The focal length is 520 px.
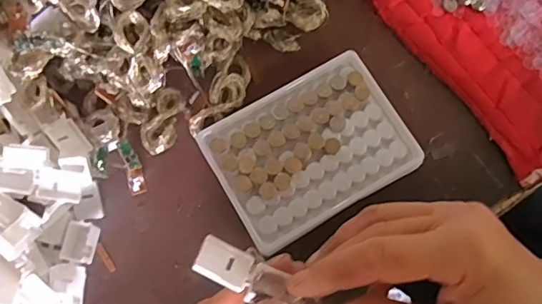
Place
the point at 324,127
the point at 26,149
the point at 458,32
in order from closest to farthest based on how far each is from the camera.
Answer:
the point at 26,149 → the point at 324,127 → the point at 458,32

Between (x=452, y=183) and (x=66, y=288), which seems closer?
(x=66, y=288)

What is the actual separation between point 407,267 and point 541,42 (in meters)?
0.25

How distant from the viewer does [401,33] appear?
396 millimetres

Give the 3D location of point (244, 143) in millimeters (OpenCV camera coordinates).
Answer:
(-18, -6, 352)

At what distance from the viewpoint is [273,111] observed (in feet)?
1.18

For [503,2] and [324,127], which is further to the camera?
[503,2]

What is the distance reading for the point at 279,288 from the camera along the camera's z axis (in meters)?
0.26

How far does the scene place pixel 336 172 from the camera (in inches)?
13.88

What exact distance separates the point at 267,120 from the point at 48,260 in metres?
0.18

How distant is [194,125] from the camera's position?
367mm

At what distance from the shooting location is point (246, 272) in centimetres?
25.7

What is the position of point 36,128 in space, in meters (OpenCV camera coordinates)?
(-0.160, -0.016, 0.351)

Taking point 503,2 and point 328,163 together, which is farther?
point 503,2

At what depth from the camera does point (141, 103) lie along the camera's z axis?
359 millimetres

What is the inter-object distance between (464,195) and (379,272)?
0.16m

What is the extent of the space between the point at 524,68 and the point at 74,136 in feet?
1.09

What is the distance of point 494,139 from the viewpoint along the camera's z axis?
0.38 metres

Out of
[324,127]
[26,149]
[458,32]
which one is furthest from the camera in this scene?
[458,32]

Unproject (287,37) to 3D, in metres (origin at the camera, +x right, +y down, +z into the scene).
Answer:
(0.012, -0.085, 0.384)

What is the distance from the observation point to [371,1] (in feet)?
1.31

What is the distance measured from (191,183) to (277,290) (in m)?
0.13

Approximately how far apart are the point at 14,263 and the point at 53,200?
0.04 meters
